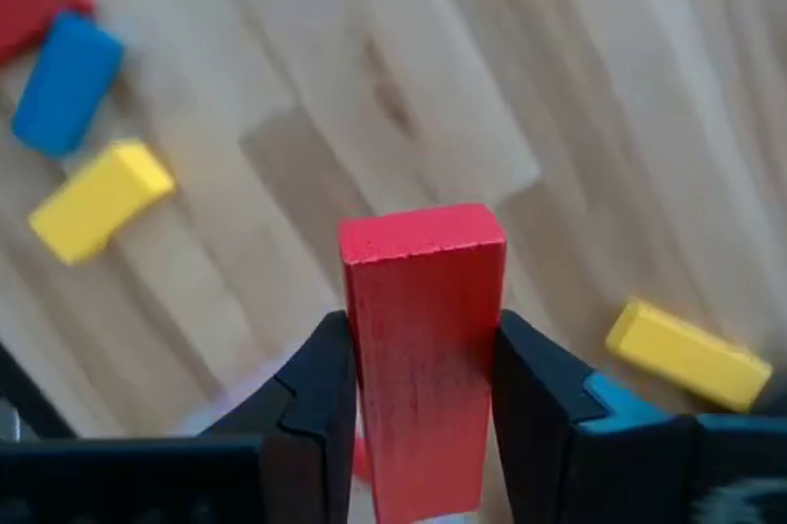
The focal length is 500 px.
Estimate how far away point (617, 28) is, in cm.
25.6
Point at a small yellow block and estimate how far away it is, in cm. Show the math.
Location: (116, 186)
Edge pixels: (48, 245), (153, 157)
Size in the image = sqrt((153 - 48)^2 + (245 - 157)^2) = 137 px
Real size: about 6.6 cm
Depth = focal length * real size / size in the image = 500 * 6.6 / 137 = 24.1 cm
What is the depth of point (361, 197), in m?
0.274
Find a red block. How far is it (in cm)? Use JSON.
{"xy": [423, 255], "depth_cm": 8.6}
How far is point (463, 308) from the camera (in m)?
0.092
